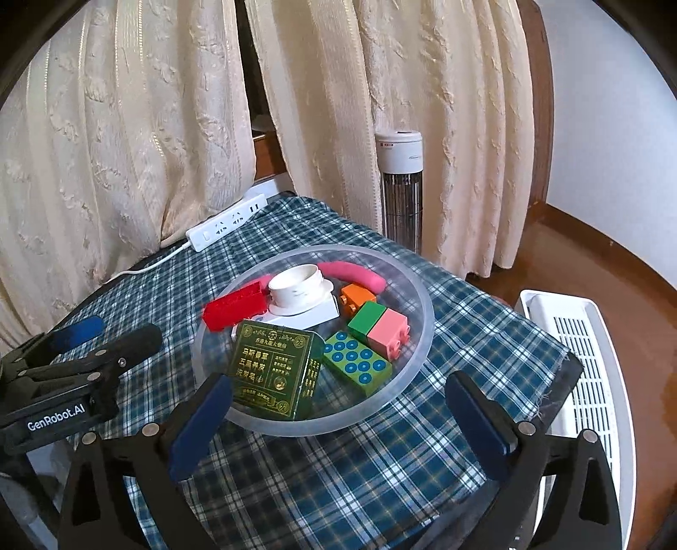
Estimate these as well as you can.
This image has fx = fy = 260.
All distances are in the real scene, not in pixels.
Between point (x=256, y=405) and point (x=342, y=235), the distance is 29 cm.
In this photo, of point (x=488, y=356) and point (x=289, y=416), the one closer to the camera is point (x=289, y=416).
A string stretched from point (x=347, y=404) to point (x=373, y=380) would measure 3 cm.
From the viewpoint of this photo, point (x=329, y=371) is 22 cm away.
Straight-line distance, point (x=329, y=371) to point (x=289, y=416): 7 cm.
